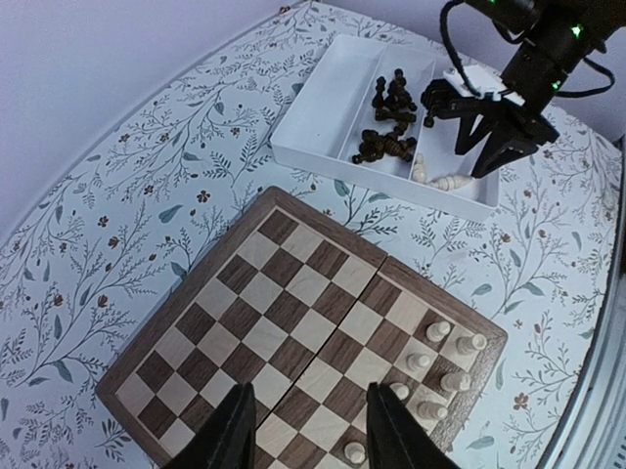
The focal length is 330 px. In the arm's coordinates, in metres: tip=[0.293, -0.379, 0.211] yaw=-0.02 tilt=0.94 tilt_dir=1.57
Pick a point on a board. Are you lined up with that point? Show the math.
Board: pixel (298, 310)
Going straight down, the gripper lands at: (318, 396)
Offset right in the image ≈ -0.017 m
Offset up in the image ≈ 0.076 m
Image right, in the arm's axes = (cos(yaw), sin(yaw)) = (cos(-0.02), sin(-0.02)) = (1.000, -0.020)
Image up, in the arm's axes = (-sin(yaw), cos(yaw)) = (0.020, 1.000)
Move = offset right × image right + offset up × image up = -0.017 × (1.000, -0.020) + 0.076 × (0.020, 1.000) = (-0.015, 0.076) m
New position = tip + move = (0.293, -0.379) + (-0.015, 0.076) = (0.278, -0.303) m
Length of the move = √((-0.015)² + 0.076²) = 0.077 m
Lined up (within 0.02 m)? 0.077 ≥ 0.02, so no
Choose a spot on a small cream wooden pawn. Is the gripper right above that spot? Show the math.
Small cream wooden pawn: pixel (437, 331)
Going straight down, the gripper lands at: (318, 396)
Offset right in the image ≈ 0.099 m
Offset up in the image ≈ 0.047 m
Image right, in the arm's axes = (cos(yaw), sin(yaw)) = (cos(-0.02), sin(-0.02)) = (1.000, -0.020)
Image up, in the arm's axes = (-sin(yaw), cos(yaw)) = (0.020, 1.000)
Move = offset right × image right + offset up × image up = 0.099 × (1.000, -0.020) + 0.047 × (0.020, 1.000) = (0.100, 0.045) m
New position = tip + move = (0.293, -0.379) + (0.100, 0.045) = (0.393, -0.334) m
Length of the move = √(0.100² + 0.045²) = 0.110 m
Lined up (within 0.02 m)? 0.110 ≥ 0.02, so no
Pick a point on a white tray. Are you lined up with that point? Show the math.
White tray: pixel (316, 139)
Going straight down, the gripper lands at: (318, 396)
Offset right in the image ≈ 0.001 m
Offset up in the image ≈ 0.295 m
Image right, in the arm's axes = (cos(yaw), sin(yaw)) = (cos(-0.02), sin(-0.02)) = (1.000, -0.020)
Image up, in the arm's axes = (-sin(yaw), cos(yaw)) = (0.020, 1.000)
Move = offset right × image right + offset up × image up = 0.001 × (1.000, -0.020) + 0.295 × (0.020, 1.000) = (0.007, 0.295) m
New position = tip + move = (0.293, -0.379) + (0.007, 0.295) = (0.300, -0.084) m
Length of the move = √(0.007² + 0.295²) = 0.295 m
Lined up (within 0.02 m)? 0.295 ≥ 0.02, so no
